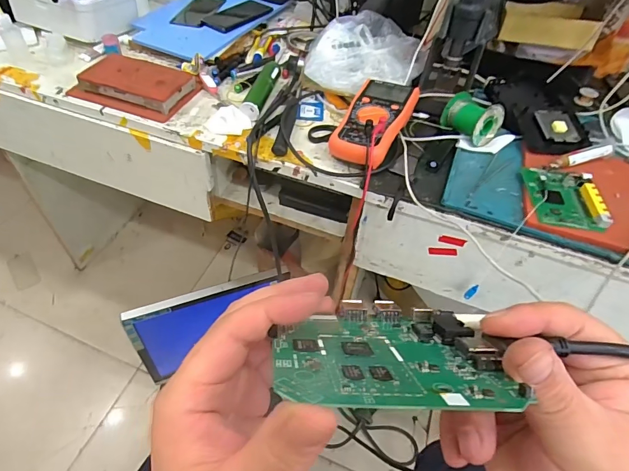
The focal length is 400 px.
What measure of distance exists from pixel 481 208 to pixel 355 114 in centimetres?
22.3

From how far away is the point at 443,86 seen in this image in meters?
0.72

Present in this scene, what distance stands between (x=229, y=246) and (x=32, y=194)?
2.158 ft

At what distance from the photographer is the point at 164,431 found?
6.62 inches

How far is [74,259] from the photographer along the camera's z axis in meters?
1.29

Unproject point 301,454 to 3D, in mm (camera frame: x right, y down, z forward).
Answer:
(-5, 78, 141)

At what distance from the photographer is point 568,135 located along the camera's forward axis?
2.133 feet

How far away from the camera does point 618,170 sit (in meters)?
0.62

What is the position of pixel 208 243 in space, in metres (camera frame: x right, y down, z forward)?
(-0.409, 0.031, 1.481)

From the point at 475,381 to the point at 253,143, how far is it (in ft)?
1.66

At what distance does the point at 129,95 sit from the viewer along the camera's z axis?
634mm

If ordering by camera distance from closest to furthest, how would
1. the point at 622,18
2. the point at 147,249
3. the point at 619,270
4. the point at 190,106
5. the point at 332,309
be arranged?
the point at 332,309, the point at 619,270, the point at 190,106, the point at 622,18, the point at 147,249

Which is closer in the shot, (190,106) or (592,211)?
(592,211)

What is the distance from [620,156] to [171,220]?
4.491 ft

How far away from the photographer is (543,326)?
0.636 ft

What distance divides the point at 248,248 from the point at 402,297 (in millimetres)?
558

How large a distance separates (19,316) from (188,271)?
55.6 centimetres

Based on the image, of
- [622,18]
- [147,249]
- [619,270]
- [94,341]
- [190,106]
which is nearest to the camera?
[619,270]

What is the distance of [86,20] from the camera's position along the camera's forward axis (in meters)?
0.75

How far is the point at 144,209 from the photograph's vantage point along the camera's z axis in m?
1.52

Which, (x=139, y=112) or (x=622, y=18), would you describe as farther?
(x=622, y=18)

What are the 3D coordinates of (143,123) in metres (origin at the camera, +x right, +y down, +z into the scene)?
(-0.287, -0.187, 0.640)

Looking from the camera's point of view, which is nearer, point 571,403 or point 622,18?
point 571,403
